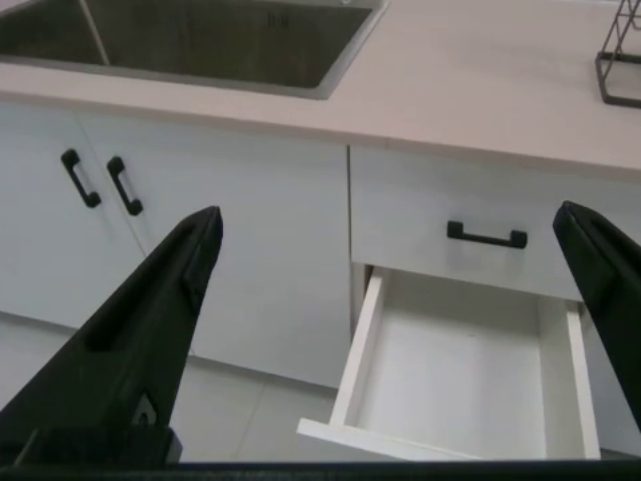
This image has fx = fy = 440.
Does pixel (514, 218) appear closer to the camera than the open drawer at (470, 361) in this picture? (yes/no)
Yes
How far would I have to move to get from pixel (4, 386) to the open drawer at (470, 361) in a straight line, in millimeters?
1102 millimeters or so.
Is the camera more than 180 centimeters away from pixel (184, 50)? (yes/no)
No
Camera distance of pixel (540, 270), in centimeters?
Maybe 57.6 centimeters.
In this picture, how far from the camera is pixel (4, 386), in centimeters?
Approximately 111.6 centimeters.
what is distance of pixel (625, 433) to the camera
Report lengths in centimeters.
About 77.9 centimeters.
